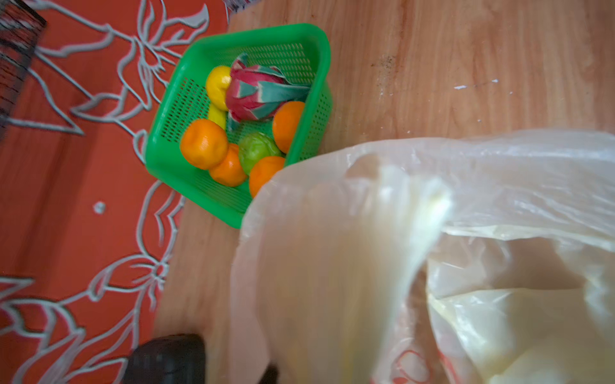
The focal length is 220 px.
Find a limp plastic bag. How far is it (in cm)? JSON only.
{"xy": [507, 309], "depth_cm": 19.0}
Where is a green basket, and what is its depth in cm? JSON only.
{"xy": [289, 47], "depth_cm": 31.5}
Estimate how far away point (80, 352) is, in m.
0.39
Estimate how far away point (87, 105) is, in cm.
38.8
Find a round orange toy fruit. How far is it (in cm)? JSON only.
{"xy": [203, 146], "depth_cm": 33.4}
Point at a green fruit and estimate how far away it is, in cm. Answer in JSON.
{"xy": [257, 146], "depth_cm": 32.5}
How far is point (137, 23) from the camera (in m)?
0.44
